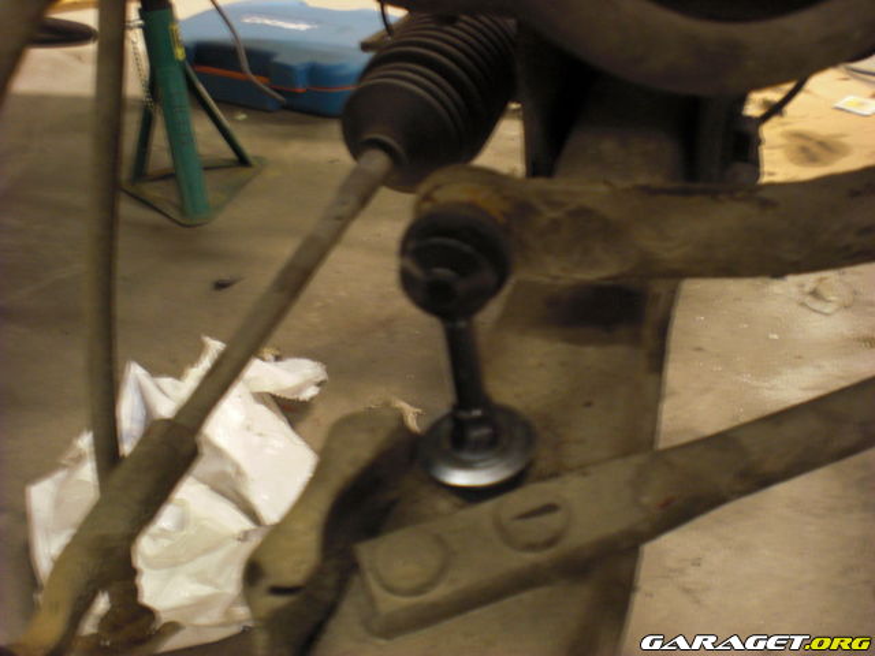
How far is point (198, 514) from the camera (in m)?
0.74
